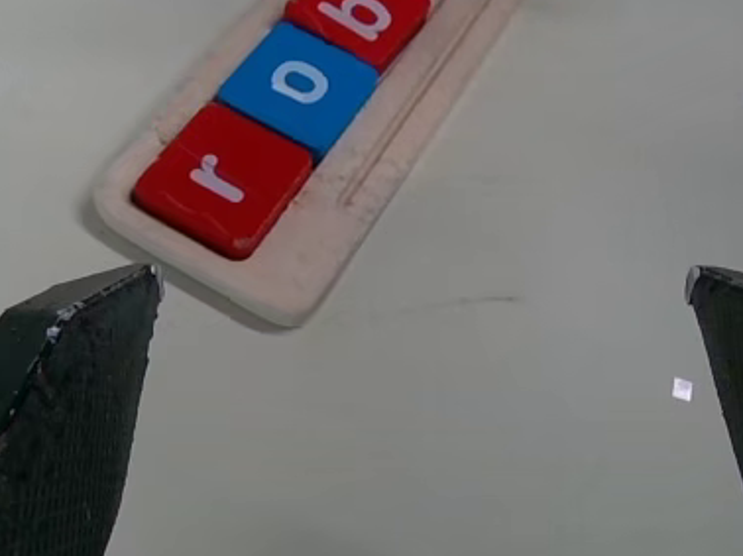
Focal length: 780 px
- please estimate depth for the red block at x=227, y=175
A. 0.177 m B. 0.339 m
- A. 0.177 m
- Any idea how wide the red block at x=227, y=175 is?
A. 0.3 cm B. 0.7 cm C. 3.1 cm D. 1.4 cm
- C. 3.1 cm
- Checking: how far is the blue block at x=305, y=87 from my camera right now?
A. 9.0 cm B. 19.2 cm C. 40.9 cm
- B. 19.2 cm
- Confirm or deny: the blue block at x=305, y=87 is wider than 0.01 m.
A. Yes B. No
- A. Yes
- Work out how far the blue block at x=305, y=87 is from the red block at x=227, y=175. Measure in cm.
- 3.2 cm
